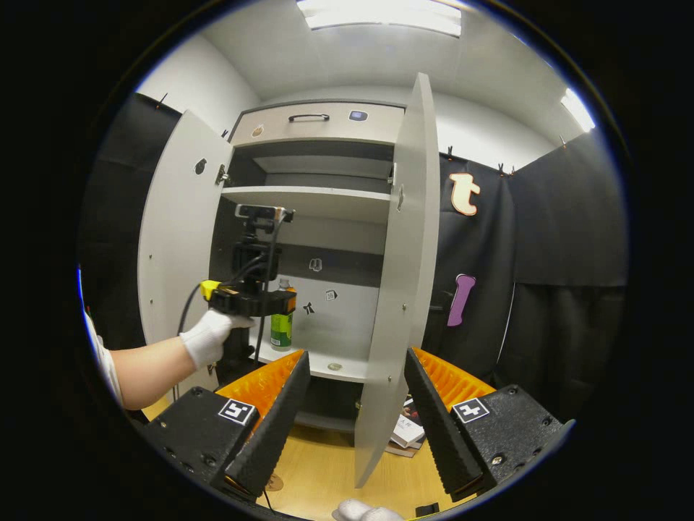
How much distance separates the camera from the handle @ [309, 117]?
A: 18.2 inches
B: 5.4 inches
C: 10.0 inches
A
Depth reading at the bottle @ [282, 325]?
A: 42.4 inches
B: 20.7 inches
B
Which is closer to the camera if you compare the surface at [471, 305] and the surface at [204, 372]?
A: the surface at [471, 305]
B: the surface at [204, 372]
B
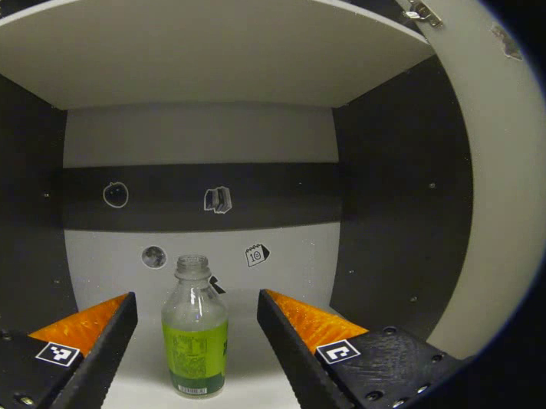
How much distance separates the camera from the surface at [189, 158]?
A: 14.1 inches
B: 7.9 inches
A
Depth reading at the surface at [242, 322]?
A: 16.4 inches
B: 38.2 inches
C: 25.0 inches
D: 58.4 inches
A
Which is closer to the camera if you compare the surface at [337, 65] and the surface at [98, 146]?
A: the surface at [98, 146]
B: the surface at [337, 65]
B
